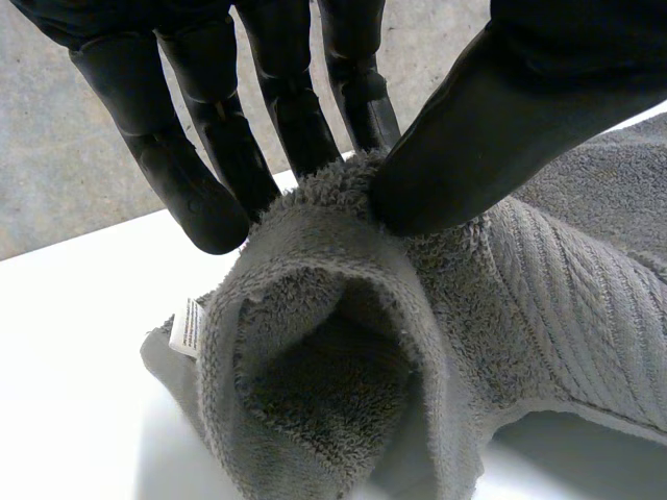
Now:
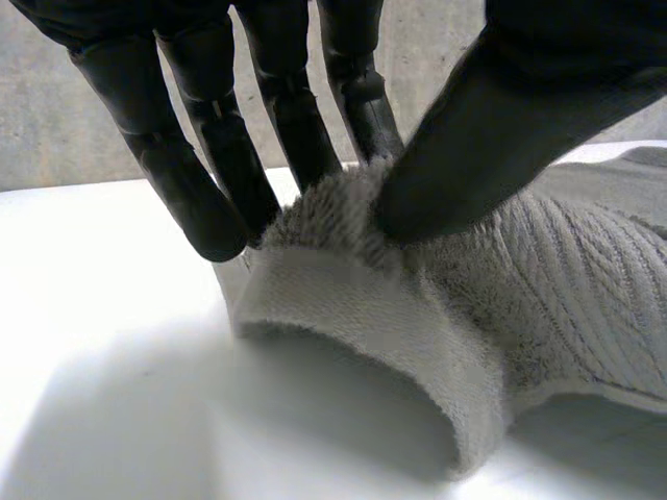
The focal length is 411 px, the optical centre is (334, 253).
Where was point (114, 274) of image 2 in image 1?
[65, 345]
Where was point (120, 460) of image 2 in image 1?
out of view
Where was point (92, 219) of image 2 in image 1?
[50, 286]
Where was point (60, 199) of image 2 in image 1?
[23, 269]
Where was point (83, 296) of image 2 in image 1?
[35, 376]
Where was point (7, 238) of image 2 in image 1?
out of view
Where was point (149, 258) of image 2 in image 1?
[99, 321]
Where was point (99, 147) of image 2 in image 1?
[52, 208]
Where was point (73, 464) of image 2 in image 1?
out of view
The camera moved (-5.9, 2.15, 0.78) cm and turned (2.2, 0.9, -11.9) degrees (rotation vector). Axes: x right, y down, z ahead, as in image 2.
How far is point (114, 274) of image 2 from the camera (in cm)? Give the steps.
In image 1: (65, 345)
Lens distortion: small
Corrected for the turn = (65, 345) rotated by (-2.2, -0.9, 11.9) degrees = (39, 303)
Parallax in x = 39 - 114 = -75 px
Pixels from centre = 39 - 334 = -295 px
Depth = (focal length * move right - pixels from centre * move ahead) / parallax = (411 * (-5.9) - (-295) * 0.78) / (-75) = (-2424.9 - (-230.1)) / (-75) = -2194.8 / (-75) = 29.3 cm
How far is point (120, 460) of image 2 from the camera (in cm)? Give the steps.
In image 1: out of view, so can't triangulate
Estimated depth: about 14.6 cm
